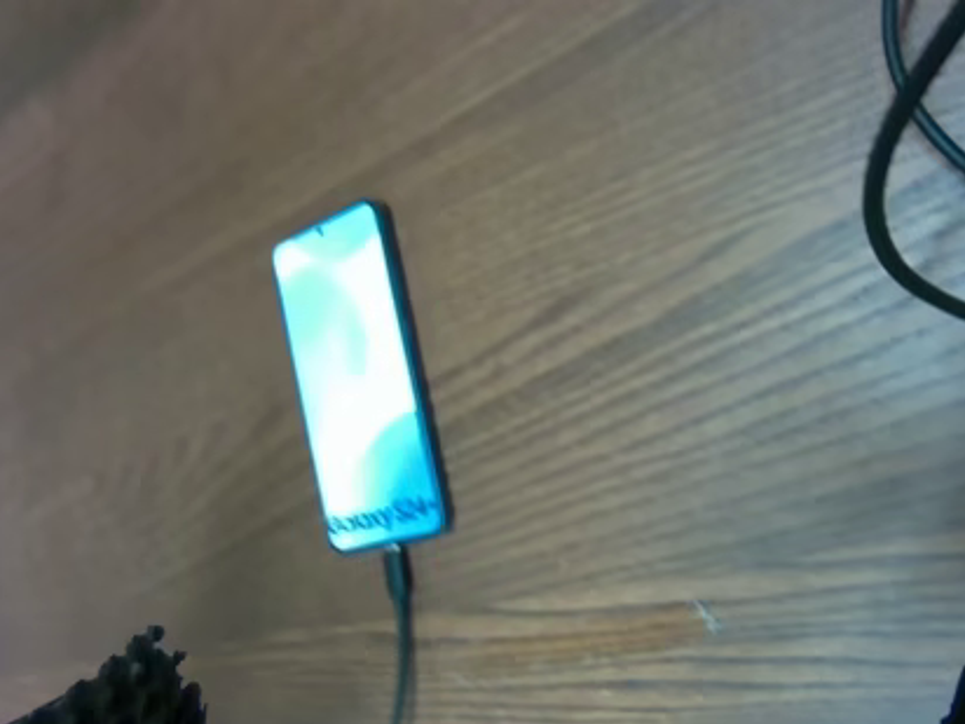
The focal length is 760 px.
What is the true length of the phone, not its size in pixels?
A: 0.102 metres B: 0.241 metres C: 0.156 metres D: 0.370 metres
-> C
